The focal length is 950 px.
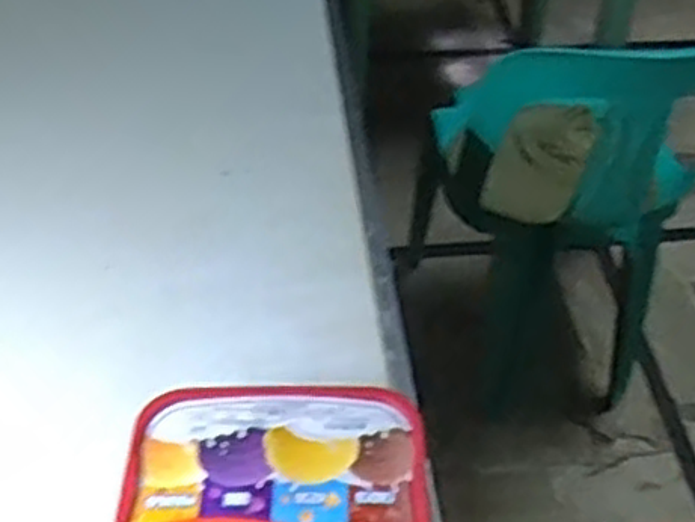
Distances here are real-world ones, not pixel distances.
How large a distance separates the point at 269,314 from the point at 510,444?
81.1 centimetres

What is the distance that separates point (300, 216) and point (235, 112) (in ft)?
0.474

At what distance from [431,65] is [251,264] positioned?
162.6 cm

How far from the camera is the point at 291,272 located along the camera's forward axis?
88.1 cm

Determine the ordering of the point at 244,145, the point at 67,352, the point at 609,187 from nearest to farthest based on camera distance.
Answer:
the point at 67,352 → the point at 244,145 → the point at 609,187

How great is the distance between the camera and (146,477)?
0.628 metres

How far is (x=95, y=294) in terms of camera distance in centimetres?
83.8

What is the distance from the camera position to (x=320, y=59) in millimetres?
1051

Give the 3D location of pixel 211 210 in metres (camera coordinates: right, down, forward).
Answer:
(-0.129, -0.049, 0.915)

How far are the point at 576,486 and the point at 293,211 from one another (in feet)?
2.696

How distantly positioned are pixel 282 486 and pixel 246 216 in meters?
0.357

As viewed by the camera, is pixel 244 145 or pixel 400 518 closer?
pixel 400 518

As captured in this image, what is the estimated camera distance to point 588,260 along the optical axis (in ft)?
5.925

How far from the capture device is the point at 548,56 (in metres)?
1.121

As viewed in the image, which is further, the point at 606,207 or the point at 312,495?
the point at 606,207

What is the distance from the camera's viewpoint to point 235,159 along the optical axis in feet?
3.134

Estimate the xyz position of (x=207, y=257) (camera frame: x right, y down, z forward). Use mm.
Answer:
(-128, -4, 885)

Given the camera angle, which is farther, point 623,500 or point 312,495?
point 623,500

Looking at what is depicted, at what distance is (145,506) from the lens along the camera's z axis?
0.612 metres

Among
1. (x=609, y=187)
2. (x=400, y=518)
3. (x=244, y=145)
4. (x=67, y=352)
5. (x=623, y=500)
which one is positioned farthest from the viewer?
(x=623, y=500)

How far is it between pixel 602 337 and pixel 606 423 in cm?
17.5

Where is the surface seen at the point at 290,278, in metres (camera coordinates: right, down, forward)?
(-0.052, 0.016, 0.875)

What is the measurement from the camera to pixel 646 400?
161.9 cm
